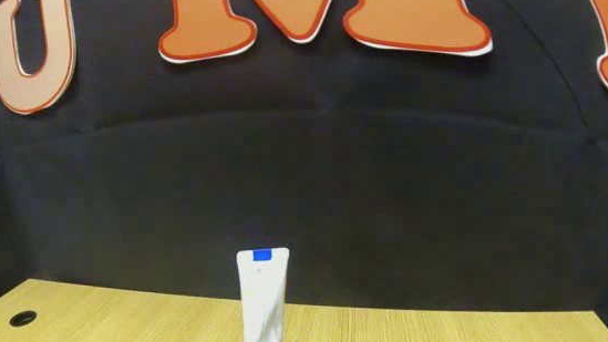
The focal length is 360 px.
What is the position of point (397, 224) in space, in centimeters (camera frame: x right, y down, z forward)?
(11.4, 6.7, 41.8)

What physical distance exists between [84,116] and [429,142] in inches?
17.43

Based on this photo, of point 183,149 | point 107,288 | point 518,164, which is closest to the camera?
point 518,164

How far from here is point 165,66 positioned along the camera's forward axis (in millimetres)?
392

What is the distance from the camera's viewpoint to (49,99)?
43.1 centimetres

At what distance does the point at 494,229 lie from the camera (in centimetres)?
39.5

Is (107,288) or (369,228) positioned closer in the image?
(369,228)

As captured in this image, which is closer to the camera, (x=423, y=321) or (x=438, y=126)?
(x=438, y=126)

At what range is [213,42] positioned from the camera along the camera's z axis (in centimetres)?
37.3

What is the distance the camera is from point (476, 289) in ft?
1.407

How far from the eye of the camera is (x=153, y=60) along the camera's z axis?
0.391 m

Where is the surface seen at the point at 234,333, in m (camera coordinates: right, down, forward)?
(-0.089, 0.245, 0.419)

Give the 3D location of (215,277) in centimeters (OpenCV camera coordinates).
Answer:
(-13.1, 17.8, 49.1)

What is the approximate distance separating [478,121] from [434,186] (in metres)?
0.103

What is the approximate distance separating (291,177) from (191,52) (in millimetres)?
206

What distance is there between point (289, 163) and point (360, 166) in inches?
3.19

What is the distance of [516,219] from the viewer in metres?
0.384

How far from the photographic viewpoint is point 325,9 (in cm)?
33.9

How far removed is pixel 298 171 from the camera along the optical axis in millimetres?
415

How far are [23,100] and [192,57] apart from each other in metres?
0.319

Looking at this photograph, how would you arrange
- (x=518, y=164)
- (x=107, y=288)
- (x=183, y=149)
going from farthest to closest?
(x=107, y=288)
(x=183, y=149)
(x=518, y=164)

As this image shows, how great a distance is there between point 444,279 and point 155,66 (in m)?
0.476
